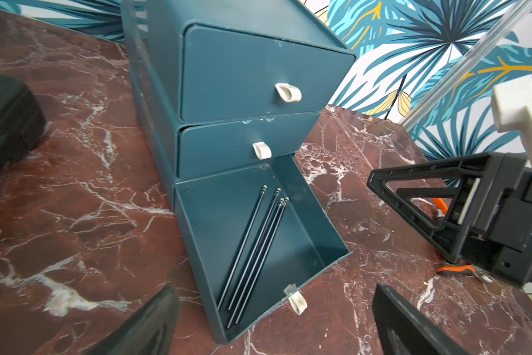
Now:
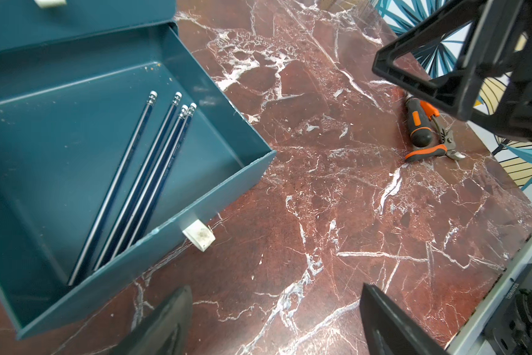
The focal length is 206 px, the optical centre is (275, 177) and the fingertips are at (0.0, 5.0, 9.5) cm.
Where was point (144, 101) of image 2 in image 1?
[259, 191]
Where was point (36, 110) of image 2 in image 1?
[203, 187]
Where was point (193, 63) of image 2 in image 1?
[296, 170]
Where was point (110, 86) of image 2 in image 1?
[240, 177]
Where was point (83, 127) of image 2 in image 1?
[225, 204]
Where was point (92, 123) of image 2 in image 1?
[230, 202]
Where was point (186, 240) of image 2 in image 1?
[285, 303]
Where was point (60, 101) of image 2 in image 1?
[215, 183]
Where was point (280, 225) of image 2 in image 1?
[340, 307]
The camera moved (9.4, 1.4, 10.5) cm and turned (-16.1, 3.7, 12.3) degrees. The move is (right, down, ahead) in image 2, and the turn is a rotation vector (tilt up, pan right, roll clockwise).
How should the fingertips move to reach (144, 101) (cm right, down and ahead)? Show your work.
Same point in image 1: (259, 191)
Lens distortion: small
Corrected for the turn = (259, 191) rotated by (16.1, -3.7, -12.3) degrees = (242, 137)
Shift in x = 242 - 144 = 98 px
Pixels from centre = 242 - 275 = -33 px
Depth = (focal length * move right - pixels from centre * move ahead) / shift = (206 * 9.4 - (-33) * 10.5) / 98 = (1936.4 - (-346.5)) / 98 = 2282.9 / 98 = 23.3 cm
Right of the camera ≈ -14.8 cm
Down from the camera ≈ -8.1 cm
From the fingertips = (right, down, depth) - fingertips = (-14.8, -8.1, 23.3) - (0.0, 5.0, 9.5) = (-14.8, -13.1, 13.8) cm
Would the fingertips close on that exact spot? no
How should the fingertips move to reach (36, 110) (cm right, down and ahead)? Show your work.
Same point in image 1: (203, 187)
Lens distortion: small
Corrected for the turn = (203, 187) rotated by (16.1, -3.7, -12.3) degrees = (184, 146)
Shift in x = 184 - 36 = 148 px
Pixels from centre = 184 - 275 = -91 px
Depth = (focal length * move right - pixels from centre * move ahead) / shift = (206 * 9.4 - (-91) * 10.5) / 148 = (1936.4 - (-955.5)) / 148 = 2891.9 / 148 = 19.5 cm
Right of the camera ≈ -22.8 cm
Down from the camera ≈ -6.1 cm
From the fingertips = (right, down, depth) - fingertips = (-22.8, -6.1, 19.5) - (0.0, 5.0, 9.5) = (-22.8, -11.1, 10.0) cm
Would the fingertips close on that exact spot? no
